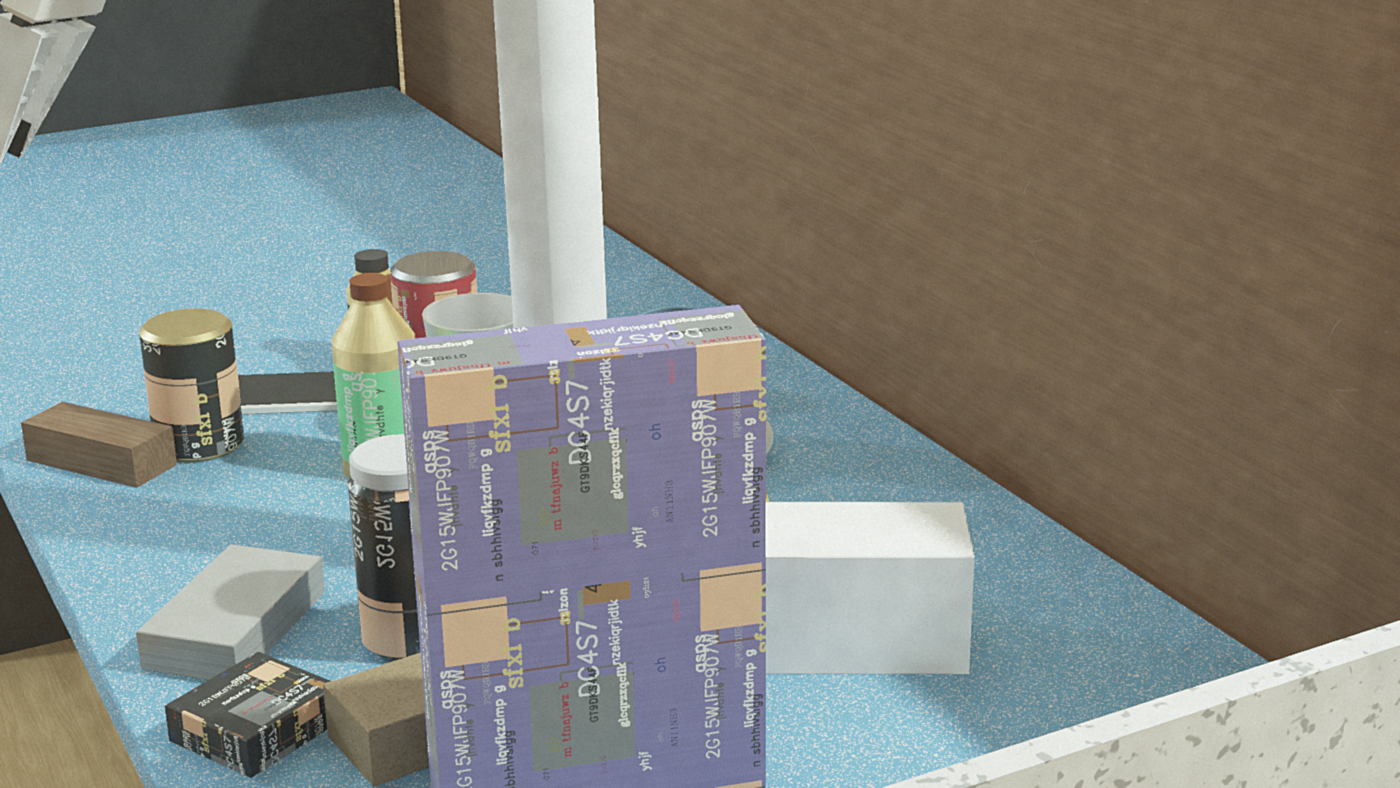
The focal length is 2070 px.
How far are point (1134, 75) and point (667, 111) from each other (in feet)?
2.467

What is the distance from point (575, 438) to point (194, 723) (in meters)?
0.342

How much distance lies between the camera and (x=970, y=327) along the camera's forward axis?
5.513ft

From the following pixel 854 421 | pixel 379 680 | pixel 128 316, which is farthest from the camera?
pixel 128 316

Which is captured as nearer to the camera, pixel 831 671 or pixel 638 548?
pixel 638 548

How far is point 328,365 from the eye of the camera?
6.193ft

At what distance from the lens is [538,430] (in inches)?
44.53

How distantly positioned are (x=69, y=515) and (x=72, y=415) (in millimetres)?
122

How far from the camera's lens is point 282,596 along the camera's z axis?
1429 mm

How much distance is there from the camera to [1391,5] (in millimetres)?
1212

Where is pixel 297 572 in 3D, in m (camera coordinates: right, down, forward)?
(-0.283, 0.126, 1.459)

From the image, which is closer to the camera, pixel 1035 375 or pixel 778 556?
pixel 778 556

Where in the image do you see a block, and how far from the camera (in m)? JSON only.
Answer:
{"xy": [99, 444], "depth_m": 1.659}

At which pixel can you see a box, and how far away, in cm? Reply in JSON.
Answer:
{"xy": [249, 714], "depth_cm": 129.3}

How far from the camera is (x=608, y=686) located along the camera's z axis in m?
1.205

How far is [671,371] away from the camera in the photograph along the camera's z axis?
1.138m

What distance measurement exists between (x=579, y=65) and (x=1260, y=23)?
1.428 feet

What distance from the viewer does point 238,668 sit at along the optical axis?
1.345 meters

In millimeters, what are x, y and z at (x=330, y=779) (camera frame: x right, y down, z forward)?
(-227, 237, 1275)
